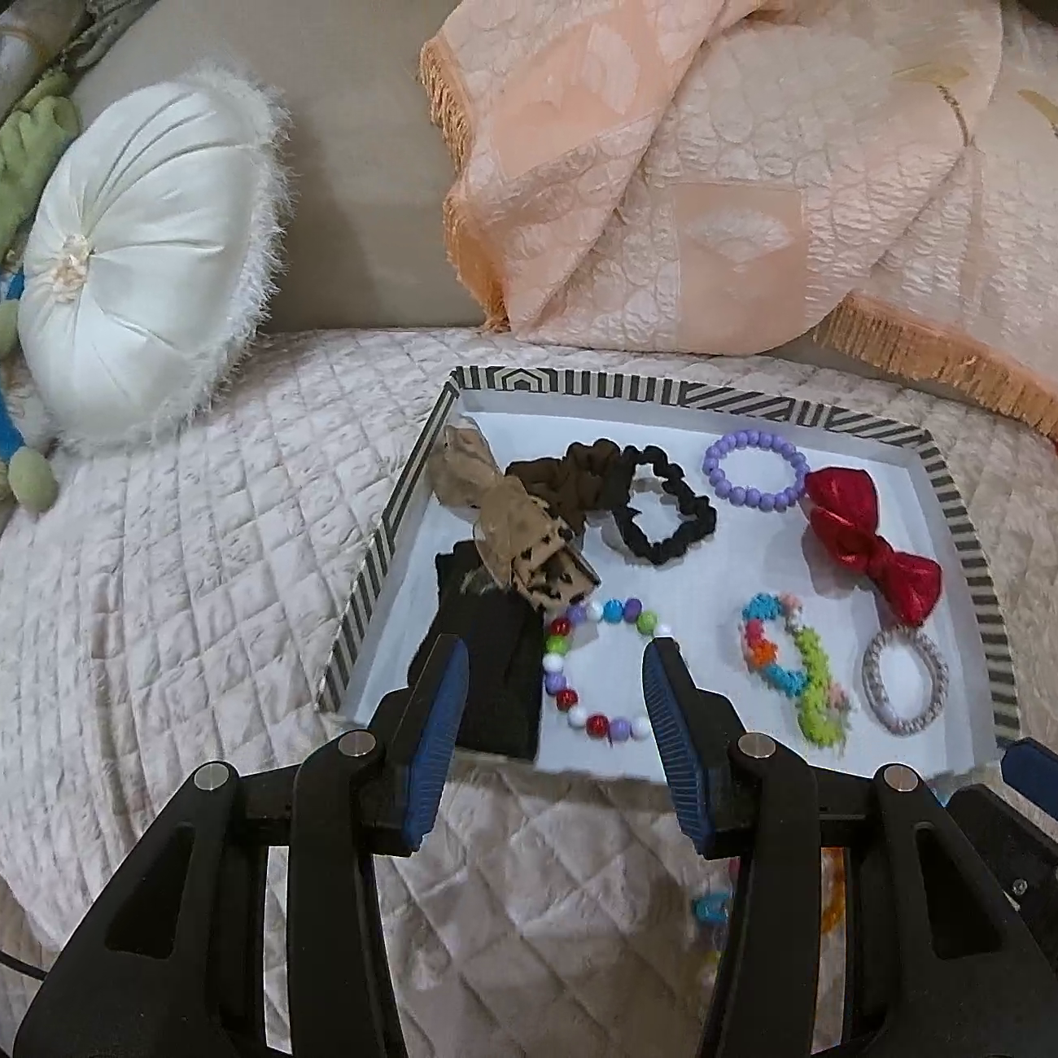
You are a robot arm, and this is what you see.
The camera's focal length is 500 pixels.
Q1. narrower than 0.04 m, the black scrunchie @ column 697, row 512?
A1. no

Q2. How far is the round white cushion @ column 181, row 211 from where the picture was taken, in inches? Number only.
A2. 9.6

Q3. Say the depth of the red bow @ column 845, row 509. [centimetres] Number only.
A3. 24.4

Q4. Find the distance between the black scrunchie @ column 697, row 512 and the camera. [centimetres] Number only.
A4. 26.2

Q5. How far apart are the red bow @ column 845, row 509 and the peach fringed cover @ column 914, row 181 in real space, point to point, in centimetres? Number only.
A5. 25.1

